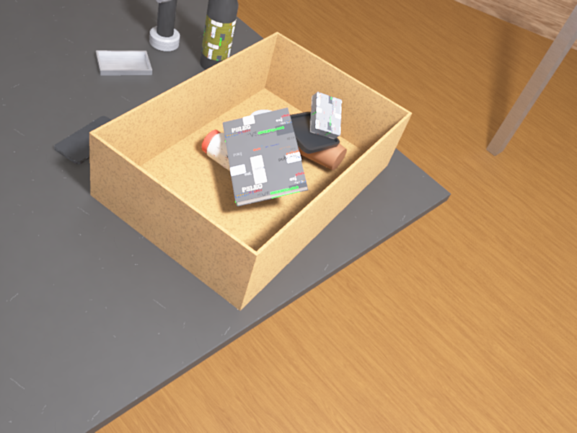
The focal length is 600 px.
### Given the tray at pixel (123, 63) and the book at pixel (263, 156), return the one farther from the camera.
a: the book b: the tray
b

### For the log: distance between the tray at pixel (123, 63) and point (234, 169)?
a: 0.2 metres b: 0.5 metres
b

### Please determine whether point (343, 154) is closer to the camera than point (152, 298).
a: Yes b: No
b

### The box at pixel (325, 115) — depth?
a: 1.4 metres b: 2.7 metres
a

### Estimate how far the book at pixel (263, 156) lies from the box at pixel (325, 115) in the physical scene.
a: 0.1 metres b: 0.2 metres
b

